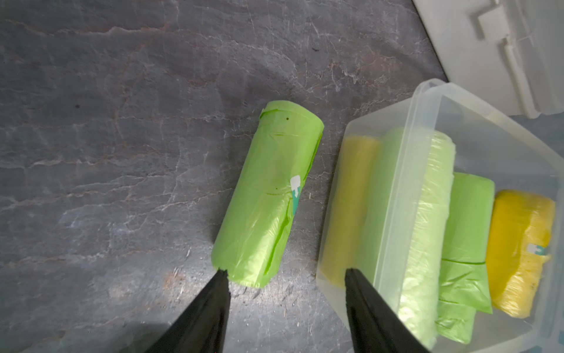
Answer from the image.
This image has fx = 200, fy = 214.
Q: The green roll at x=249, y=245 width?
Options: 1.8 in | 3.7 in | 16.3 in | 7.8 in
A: 1.8 in
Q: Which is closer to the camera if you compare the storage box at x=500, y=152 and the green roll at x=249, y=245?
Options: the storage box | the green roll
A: the green roll
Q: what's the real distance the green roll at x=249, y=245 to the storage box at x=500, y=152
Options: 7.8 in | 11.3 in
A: 11.3 in
